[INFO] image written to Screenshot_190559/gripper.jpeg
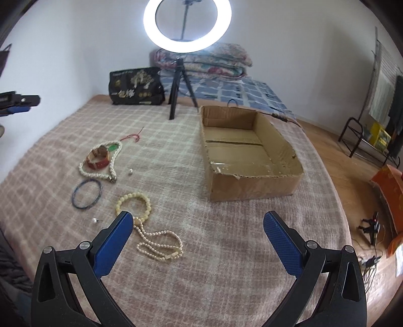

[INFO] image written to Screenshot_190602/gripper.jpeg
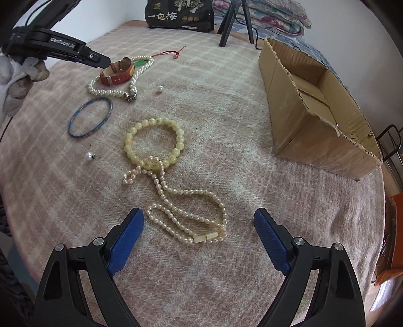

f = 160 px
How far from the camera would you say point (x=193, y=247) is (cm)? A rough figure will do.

11

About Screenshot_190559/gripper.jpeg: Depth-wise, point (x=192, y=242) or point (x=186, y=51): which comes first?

point (x=192, y=242)

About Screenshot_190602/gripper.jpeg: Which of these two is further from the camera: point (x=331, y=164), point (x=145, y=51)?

point (x=145, y=51)

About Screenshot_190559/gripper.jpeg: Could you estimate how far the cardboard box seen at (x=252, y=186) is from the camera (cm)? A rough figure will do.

21

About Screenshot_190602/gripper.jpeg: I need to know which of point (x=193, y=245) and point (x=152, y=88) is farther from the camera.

point (x=152, y=88)

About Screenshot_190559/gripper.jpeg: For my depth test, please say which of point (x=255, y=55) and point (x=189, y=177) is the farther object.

point (x=255, y=55)

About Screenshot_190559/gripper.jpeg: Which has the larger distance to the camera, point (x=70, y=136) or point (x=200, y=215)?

point (x=70, y=136)

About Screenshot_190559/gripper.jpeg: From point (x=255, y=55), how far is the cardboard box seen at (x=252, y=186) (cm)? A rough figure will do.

161

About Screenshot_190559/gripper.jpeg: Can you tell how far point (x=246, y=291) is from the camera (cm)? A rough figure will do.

14

